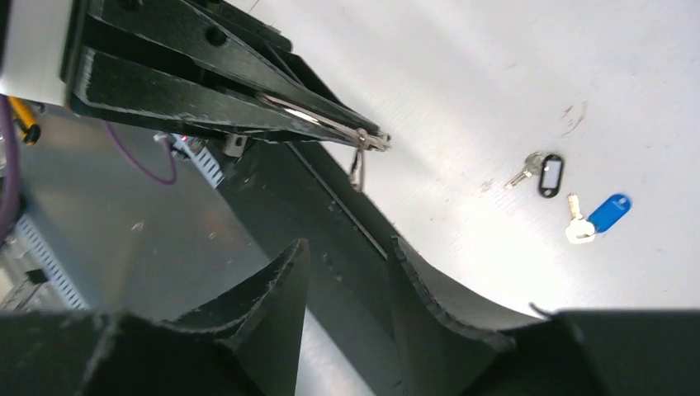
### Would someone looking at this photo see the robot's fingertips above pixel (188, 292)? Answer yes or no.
Yes.

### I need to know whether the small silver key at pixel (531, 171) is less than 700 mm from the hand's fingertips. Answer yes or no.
Yes.

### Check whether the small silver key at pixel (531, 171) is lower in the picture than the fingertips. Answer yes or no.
No.

